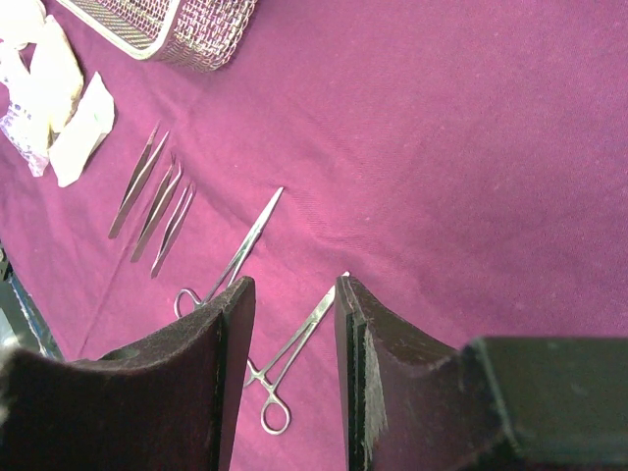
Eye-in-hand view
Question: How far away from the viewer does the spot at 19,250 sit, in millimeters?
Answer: 502 millimeters

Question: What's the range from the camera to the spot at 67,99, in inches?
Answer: 16 inches

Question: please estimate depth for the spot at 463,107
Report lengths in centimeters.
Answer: 21 centimeters

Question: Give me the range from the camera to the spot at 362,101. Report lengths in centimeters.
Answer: 24 centimeters

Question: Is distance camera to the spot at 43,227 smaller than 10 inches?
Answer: nope

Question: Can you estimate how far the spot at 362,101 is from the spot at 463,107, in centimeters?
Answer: 6 centimeters

